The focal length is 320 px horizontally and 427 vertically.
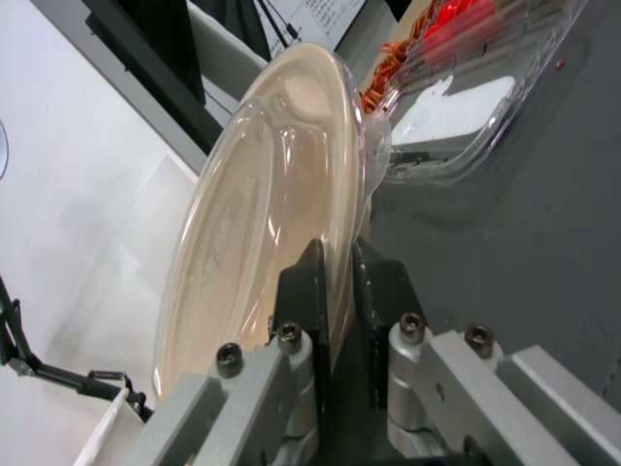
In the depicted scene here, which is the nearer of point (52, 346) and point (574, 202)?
point (574, 202)

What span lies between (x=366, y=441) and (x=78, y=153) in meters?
0.66

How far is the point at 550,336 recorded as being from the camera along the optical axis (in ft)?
0.32

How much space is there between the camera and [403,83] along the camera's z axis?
305mm

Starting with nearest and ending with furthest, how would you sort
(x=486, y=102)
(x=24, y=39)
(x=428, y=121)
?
(x=486, y=102), (x=428, y=121), (x=24, y=39)

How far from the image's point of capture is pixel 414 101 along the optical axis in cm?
27.0

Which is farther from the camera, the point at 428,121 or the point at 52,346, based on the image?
the point at 52,346

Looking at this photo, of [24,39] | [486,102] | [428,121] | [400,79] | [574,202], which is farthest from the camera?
[24,39]

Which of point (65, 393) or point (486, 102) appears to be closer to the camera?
point (486, 102)

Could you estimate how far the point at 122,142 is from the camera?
59.5 cm

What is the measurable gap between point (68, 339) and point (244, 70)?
0.91 m

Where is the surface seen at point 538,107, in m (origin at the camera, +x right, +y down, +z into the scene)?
(0.114, -0.048, 0.154)

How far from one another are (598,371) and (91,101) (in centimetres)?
72.3

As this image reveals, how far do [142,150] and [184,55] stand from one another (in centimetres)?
44.4

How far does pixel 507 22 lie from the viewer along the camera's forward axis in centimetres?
19.9

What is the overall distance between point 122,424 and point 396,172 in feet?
0.90

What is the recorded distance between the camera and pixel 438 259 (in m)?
0.16

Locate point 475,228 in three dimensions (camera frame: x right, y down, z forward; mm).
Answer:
(79, -3, 149)

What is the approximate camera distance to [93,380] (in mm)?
495

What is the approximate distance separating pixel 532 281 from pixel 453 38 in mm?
190

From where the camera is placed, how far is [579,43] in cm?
15.2

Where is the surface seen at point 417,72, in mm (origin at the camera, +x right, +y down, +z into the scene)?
(101, -115, 291)

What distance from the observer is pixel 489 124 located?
0.521ft
